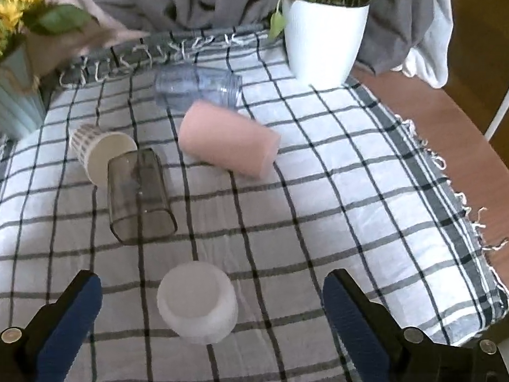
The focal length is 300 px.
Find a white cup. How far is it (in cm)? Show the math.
Pixel: (197, 310)
Opposite edges: (158, 313), (236, 295)
Span in the image = sqrt((236 - 158)^2 + (313 - 295)^2) = 80 px
True span: about 6.4 cm
Distance = focal length * true span / span in the image = 300 * 6.4 / 80 = 24.0 cm
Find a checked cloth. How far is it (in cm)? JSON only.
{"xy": [329, 205], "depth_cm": 33.1}
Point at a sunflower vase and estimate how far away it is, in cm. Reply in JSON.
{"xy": [10, 98], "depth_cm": 41.1}
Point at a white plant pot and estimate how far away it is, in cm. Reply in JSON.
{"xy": [324, 42], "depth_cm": 39.2}
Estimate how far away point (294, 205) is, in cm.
33.8
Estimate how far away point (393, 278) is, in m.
0.267
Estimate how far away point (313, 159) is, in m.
0.375
